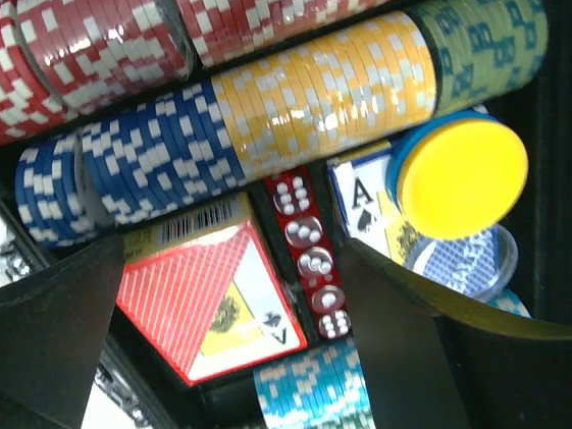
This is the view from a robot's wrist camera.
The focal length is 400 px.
Q: Jaw opening for the yellow disc at x=462, y=179?
A: 5.0 cm.
